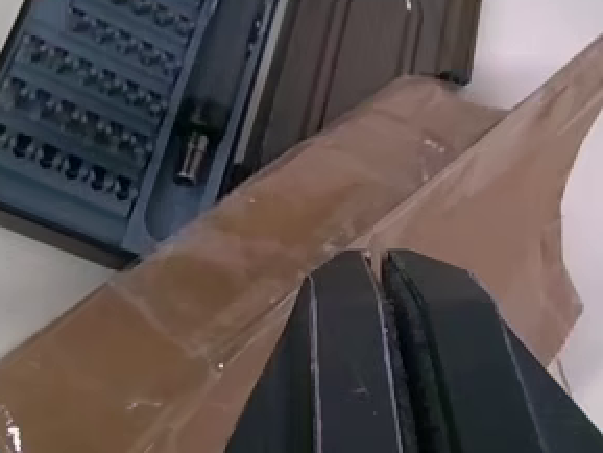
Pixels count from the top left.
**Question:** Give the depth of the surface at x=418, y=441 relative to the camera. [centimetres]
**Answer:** 6.6 centimetres.

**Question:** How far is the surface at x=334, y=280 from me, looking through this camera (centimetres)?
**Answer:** 8.5 centimetres.

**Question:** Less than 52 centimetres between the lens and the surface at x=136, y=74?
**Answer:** Yes.

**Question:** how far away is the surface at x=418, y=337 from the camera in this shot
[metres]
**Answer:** 0.075 metres.

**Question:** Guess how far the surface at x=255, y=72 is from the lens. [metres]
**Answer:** 0.297 metres.

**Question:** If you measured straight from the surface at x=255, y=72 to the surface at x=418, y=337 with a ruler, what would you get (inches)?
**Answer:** 9.2 inches.

